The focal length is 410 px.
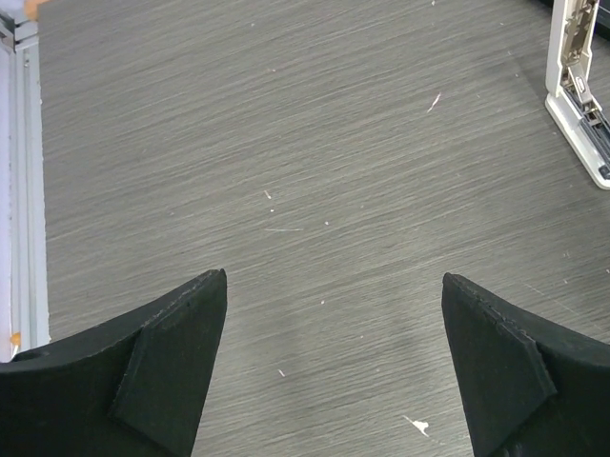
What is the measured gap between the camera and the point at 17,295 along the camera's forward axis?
0.48m

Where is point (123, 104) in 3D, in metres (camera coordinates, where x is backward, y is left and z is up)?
(-0.486, 0.205, 0.142)

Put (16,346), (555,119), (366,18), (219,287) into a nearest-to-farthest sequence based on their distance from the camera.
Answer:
(219,287), (555,119), (366,18), (16,346)

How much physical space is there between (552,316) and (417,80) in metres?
0.25

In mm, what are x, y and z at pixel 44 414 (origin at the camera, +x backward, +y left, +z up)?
(-61, 37, -26)

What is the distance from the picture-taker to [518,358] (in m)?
0.08

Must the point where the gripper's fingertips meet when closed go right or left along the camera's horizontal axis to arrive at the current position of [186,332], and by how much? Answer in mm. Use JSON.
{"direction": "left", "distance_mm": 42}

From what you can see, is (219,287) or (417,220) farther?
(417,220)

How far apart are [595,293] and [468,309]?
0.27 meters

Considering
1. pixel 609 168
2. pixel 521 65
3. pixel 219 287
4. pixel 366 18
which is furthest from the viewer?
pixel 366 18

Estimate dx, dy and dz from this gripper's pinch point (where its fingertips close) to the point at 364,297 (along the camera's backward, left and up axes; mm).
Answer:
(-207, -42, -41)

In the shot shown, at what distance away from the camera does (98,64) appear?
0.52 m

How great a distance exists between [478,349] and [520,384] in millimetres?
25

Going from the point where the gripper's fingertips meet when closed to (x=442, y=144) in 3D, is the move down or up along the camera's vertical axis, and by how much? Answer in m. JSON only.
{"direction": "up", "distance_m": 0.098}

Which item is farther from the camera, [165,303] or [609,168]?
[609,168]

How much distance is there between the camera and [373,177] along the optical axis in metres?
0.39

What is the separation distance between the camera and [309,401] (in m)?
0.34

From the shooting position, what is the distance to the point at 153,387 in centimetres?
9.4

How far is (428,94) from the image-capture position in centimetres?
39.7

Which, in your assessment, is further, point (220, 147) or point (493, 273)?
point (220, 147)

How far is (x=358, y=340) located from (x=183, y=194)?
22.9 cm

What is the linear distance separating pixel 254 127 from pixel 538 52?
292 mm

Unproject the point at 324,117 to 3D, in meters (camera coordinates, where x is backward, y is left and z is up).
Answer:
(-0.418, -0.021, 0.112)

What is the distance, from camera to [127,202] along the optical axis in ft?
1.46

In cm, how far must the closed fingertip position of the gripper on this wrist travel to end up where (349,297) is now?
21.6

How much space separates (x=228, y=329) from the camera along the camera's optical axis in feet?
1.24

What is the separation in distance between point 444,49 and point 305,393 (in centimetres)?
35.7
